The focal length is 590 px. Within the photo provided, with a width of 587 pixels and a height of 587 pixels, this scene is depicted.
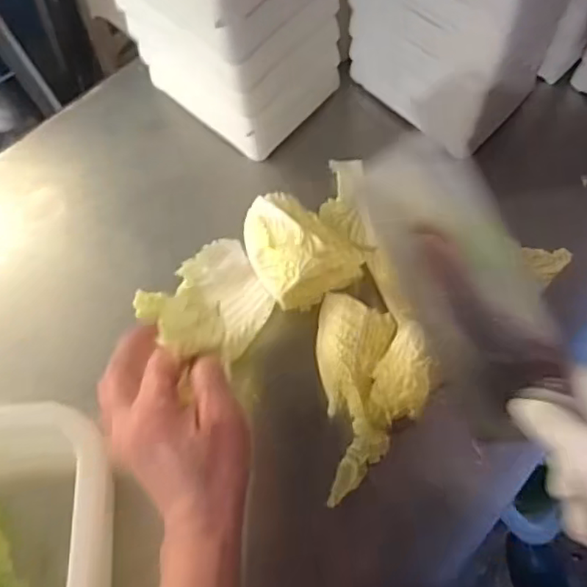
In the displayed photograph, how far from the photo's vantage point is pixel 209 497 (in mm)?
366

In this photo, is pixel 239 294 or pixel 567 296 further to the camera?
pixel 567 296

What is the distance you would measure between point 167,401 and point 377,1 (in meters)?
0.349

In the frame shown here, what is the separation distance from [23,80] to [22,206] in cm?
63.6

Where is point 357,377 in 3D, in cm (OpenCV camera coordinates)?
(5.3, 6.0, 47.0)

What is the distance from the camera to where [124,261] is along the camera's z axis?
60.1 centimetres

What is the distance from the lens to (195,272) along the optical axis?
0.516 meters

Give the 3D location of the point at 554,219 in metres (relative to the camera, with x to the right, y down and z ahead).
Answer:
(0.319, -0.094, 0.675)

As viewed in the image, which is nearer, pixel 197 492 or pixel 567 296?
pixel 197 492

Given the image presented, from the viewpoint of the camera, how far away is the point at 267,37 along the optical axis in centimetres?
43.3

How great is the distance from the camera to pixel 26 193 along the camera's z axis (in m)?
0.588

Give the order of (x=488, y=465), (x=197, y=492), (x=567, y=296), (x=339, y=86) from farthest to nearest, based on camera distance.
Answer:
(x=567, y=296)
(x=339, y=86)
(x=488, y=465)
(x=197, y=492)

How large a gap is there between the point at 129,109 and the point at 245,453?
378 millimetres

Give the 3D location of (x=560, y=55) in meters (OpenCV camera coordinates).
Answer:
(0.269, -0.241, 0.531)

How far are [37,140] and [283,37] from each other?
280 millimetres

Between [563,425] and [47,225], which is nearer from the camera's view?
[563,425]

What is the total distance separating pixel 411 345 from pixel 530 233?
0.343 m

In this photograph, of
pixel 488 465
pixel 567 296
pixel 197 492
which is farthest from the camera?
pixel 567 296

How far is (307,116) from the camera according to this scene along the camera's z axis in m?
0.567

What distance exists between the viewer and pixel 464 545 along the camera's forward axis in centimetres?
47.3

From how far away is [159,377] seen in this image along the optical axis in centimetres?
37.8

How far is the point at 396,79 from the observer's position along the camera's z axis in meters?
0.528

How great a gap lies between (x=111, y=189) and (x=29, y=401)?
20.5 centimetres
